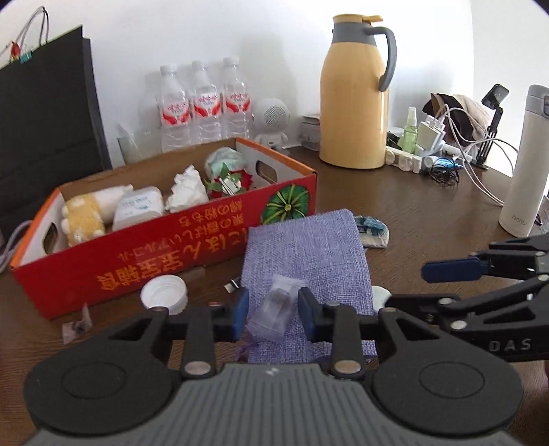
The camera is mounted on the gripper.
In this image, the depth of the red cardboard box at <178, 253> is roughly 9 in.
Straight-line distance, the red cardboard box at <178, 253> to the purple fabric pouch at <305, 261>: 5 in.
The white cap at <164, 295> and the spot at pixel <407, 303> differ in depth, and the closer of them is the spot at pixel <407, 303>.
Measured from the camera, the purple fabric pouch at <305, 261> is 7 in away.
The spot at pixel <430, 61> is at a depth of 27 in.
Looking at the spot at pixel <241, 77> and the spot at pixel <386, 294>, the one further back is the spot at pixel <241, 77>.
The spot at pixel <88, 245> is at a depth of 7 in.
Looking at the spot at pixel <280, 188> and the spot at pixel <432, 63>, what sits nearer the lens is the spot at pixel <280, 188>.
